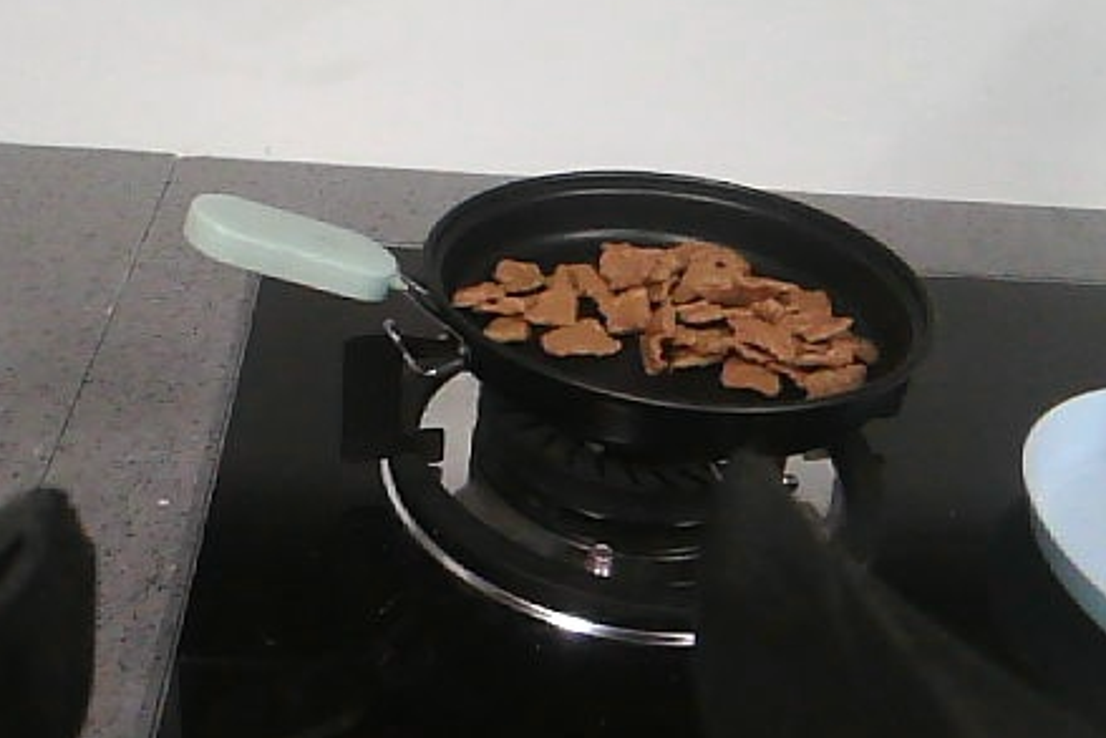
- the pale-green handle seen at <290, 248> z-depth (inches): 14
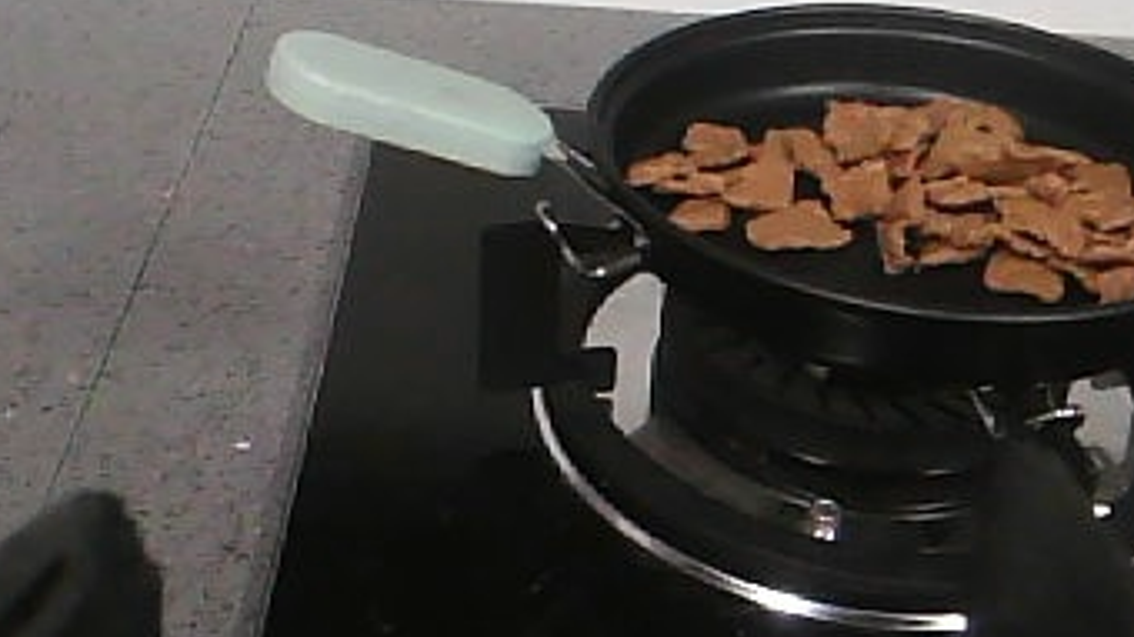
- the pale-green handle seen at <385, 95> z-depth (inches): 14
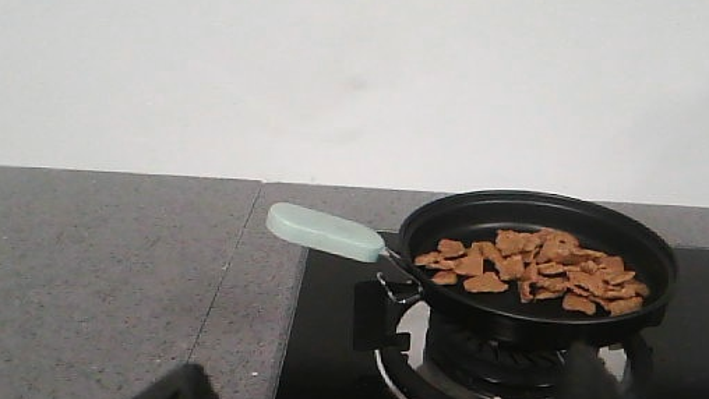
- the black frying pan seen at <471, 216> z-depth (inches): 19
